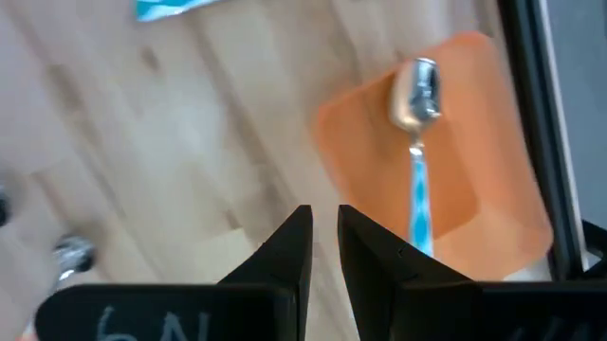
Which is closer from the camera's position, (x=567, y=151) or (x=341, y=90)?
(x=341, y=90)

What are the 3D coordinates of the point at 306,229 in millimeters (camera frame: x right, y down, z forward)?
(1, 17, 84)

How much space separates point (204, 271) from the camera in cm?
27.9

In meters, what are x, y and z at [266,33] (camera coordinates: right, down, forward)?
(-0.027, -0.104, 0.239)

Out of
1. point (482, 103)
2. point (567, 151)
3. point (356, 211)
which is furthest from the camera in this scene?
point (567, 151)

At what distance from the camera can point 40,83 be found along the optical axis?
22.8 centimetres

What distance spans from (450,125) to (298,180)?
0.143 meters

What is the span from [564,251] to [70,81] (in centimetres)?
46.4

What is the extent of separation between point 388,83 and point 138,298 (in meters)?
0.256

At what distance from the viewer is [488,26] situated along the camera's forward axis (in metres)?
0.256

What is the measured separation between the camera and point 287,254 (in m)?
0.069

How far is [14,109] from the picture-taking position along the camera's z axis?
230 mm

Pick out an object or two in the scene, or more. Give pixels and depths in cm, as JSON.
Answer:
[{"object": "light-blue handle", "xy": [416, 162], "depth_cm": 24.6}]

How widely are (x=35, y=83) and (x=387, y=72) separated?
0.272m

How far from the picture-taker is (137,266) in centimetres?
27.1

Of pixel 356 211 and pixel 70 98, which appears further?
pixel 70 98

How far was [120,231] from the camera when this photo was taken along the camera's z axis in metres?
0.262

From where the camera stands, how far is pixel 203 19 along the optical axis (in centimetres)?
23.1
